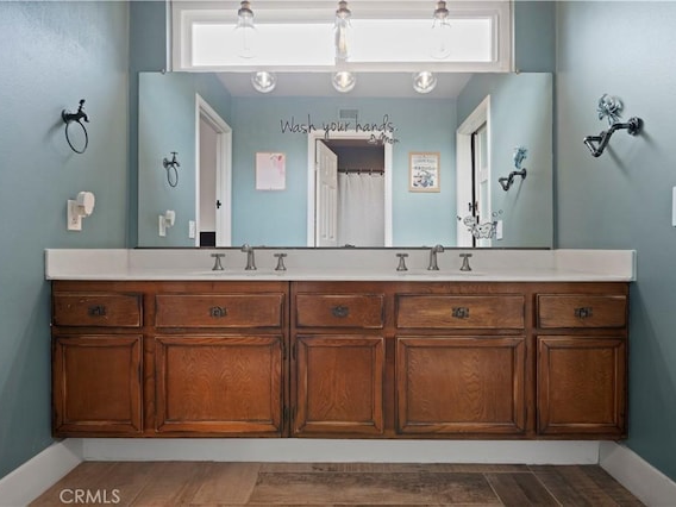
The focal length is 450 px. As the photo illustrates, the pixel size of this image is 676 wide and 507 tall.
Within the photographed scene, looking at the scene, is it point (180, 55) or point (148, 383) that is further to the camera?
point (180, 55)

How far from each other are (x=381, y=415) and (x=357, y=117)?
57.2 inches

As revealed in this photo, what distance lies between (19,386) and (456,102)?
226 centimetres

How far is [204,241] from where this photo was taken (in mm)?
2345

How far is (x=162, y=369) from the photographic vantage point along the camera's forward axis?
5.89 feet

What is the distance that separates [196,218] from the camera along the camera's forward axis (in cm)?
234

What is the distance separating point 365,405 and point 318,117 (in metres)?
1.43

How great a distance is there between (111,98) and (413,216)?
62.5 inches

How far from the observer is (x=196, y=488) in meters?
1.75

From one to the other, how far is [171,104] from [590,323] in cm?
222

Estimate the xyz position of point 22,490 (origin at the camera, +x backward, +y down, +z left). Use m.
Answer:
(-1.62, 0.84, 1.12)

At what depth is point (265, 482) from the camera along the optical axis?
179 centimetres

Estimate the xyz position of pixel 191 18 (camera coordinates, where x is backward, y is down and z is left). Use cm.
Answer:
(-238, -123, 77)

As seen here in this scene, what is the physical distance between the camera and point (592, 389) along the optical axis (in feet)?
5.77

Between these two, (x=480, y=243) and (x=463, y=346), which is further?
(x=480, y=243)

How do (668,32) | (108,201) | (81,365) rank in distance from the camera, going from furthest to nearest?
(108,201) → (81,365) → (668,32)

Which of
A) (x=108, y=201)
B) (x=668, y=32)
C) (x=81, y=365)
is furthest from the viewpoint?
(x=108, y=201)

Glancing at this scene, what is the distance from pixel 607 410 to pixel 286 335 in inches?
50.9

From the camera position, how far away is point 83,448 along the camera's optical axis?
198cm

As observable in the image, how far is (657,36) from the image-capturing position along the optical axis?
5.16ft

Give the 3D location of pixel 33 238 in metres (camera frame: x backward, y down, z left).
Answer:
(-1.70, -0.06, 1.13)

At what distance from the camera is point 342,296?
1800 mm

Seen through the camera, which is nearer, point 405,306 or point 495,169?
point 405,306
